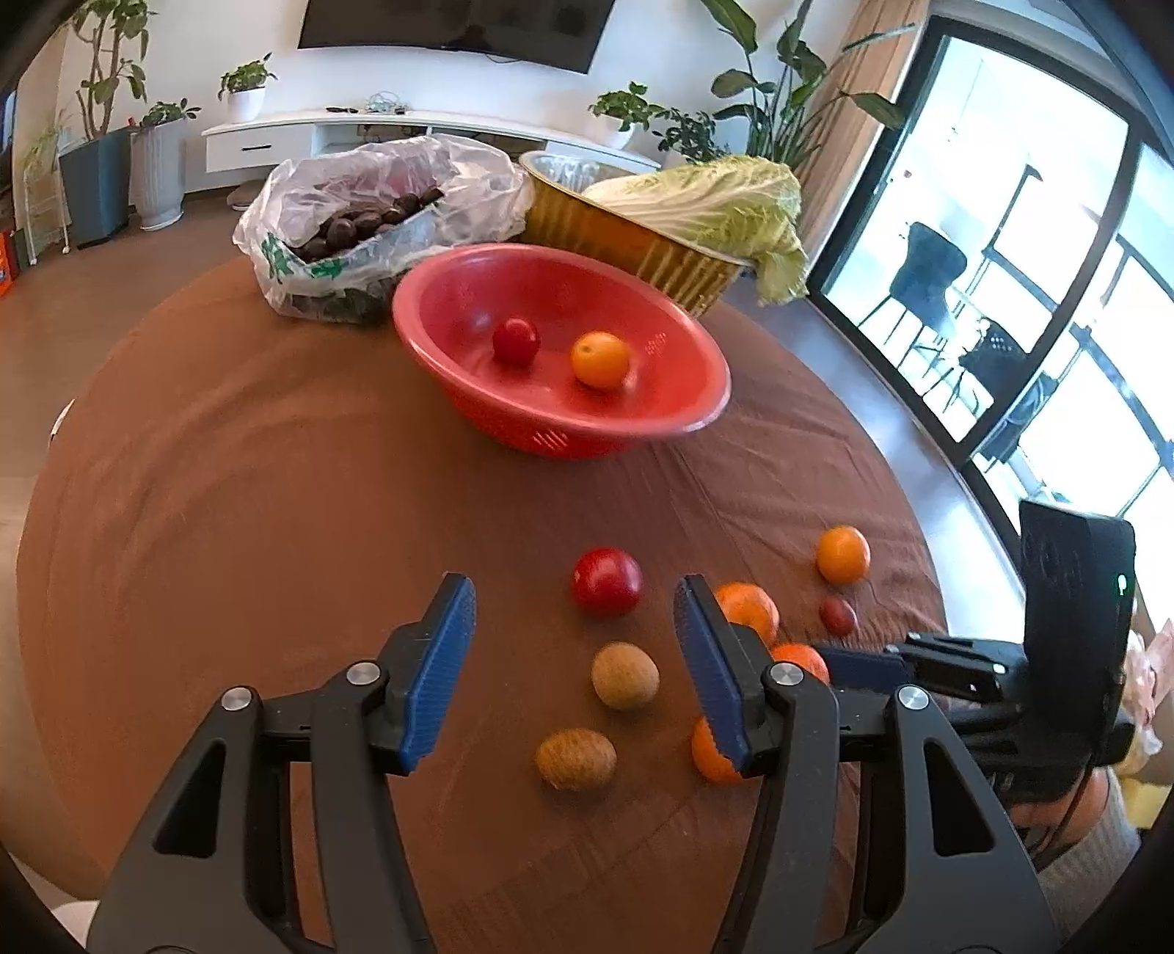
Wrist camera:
Trimming one side off the image so that the plastic bag at (353, 221) stays in, which side goes, the right or left?
Answer: right
In photo terms, if a rope tied to the plastic bag at (353, 221) is pulled rightwards, does the plastic bag at (353, 221) move away from the centre or toward the centre?
Answer: toward the centre
